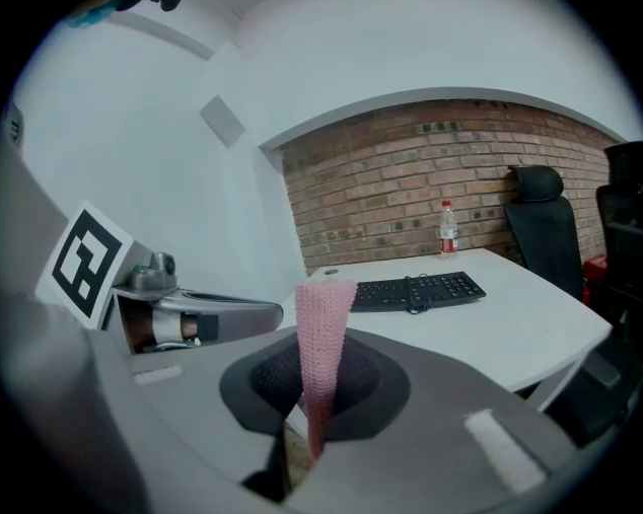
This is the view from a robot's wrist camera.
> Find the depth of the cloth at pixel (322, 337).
approx. 72 millimetres
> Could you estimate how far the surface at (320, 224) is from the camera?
approx. 767 millimetres
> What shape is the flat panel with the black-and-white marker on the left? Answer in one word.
Square
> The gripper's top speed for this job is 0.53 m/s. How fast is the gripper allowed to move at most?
The gripper may move at up to 0.53 m/s.
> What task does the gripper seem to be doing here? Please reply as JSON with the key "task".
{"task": "holding a pink textured cloth over a white desk"}
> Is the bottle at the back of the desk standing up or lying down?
Standing upright
